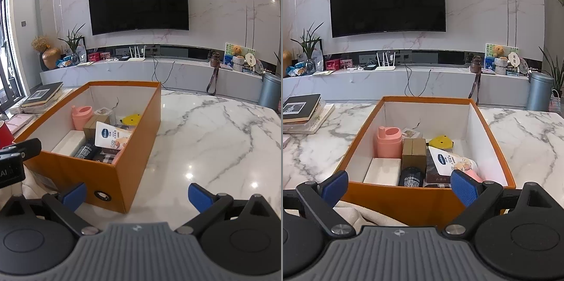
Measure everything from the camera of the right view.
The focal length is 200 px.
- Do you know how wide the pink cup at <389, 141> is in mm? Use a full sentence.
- Edge to edge, the pink cup at <389, 141> spans 50 mm.
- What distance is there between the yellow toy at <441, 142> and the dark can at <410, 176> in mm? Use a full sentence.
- A straight line from the yellow toy at <441, 142> to the dark can at <410, 176> would be 148 mm long.
